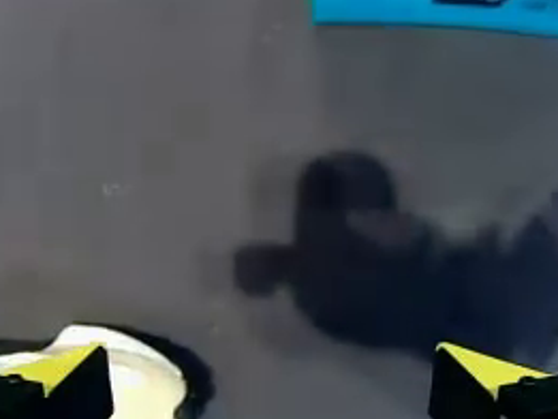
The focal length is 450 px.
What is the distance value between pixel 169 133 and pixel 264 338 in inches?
6.55

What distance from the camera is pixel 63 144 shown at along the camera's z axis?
0.323 metres

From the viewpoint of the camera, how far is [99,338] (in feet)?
1.009

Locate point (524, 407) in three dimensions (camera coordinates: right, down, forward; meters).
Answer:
(0.053, 0.043, 0.080)

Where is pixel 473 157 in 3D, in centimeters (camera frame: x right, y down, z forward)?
(14.9, -3.9, 32.0)

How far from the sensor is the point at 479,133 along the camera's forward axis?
32.0 cm

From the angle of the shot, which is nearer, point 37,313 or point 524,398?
point 524,398

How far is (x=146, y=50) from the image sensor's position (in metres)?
0.321

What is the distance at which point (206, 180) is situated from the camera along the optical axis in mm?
322

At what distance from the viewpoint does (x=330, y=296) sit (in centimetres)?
32.2

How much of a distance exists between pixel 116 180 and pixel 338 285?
18.2 cm

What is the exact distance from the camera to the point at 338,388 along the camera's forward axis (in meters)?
0.323

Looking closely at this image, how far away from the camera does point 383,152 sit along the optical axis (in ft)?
1.052

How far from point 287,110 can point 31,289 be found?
9.87 inches

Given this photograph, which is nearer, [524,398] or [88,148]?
[524,398]

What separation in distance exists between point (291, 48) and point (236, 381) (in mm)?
254

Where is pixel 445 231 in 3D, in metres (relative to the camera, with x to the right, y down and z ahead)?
(0.125, 0.018, 0.321)

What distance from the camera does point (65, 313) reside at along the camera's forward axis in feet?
1.064

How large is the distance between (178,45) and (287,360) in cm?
25.1

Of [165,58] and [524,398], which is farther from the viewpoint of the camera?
[165,58]

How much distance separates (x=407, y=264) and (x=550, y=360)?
16.6cm
